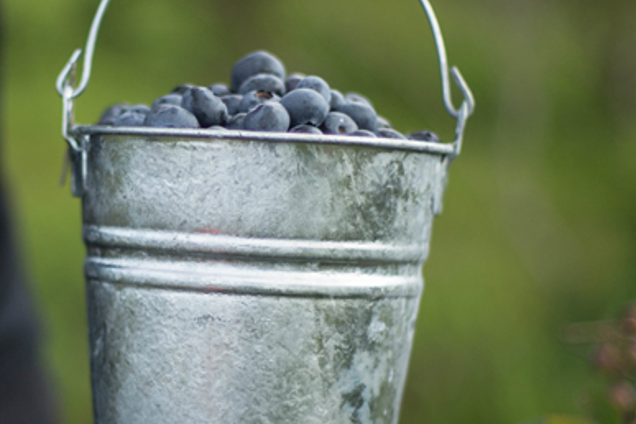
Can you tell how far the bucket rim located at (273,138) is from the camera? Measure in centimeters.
40.4 centimeters

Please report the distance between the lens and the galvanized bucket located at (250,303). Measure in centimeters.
42.3 centimeters

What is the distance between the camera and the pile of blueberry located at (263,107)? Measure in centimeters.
41.1 centimeters

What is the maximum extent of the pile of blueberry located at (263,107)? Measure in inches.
4.2 inches

